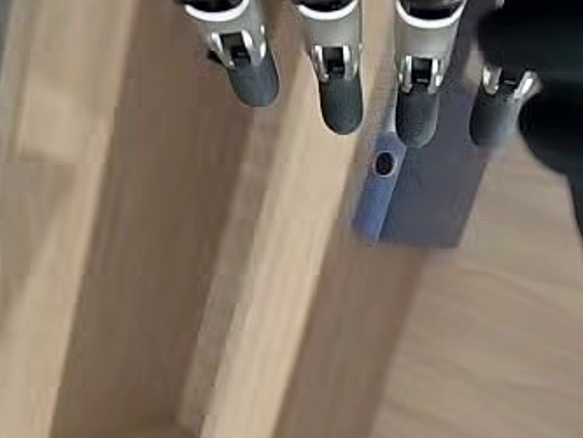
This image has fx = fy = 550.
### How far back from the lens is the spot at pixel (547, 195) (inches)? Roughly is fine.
About 25 inches from the camera.

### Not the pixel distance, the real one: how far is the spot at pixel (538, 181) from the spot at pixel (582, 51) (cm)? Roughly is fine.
Best guess: 66 centimetres.

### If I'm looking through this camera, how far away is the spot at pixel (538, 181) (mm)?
The camera is 653 millimetres from the spot at pixel (538, 181).

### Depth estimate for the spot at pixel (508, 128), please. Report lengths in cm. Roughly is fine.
The depth is 16 centimetres.

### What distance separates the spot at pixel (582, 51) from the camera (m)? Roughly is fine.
It's 0.05 metres away.

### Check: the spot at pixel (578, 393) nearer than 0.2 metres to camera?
no

